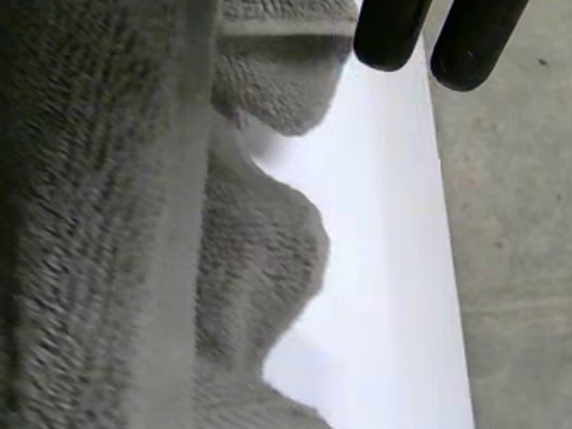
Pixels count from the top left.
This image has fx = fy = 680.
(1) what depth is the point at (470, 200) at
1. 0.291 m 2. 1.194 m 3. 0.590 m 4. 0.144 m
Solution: 3
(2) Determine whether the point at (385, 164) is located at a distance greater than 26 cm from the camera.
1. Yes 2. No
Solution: 1
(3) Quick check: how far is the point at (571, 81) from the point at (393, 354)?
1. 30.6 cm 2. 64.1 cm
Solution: 1
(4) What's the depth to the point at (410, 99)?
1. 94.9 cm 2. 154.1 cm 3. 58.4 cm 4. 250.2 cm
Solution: 3
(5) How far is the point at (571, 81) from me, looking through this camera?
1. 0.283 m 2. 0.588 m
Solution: 2
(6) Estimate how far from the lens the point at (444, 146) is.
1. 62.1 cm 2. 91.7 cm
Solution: 1
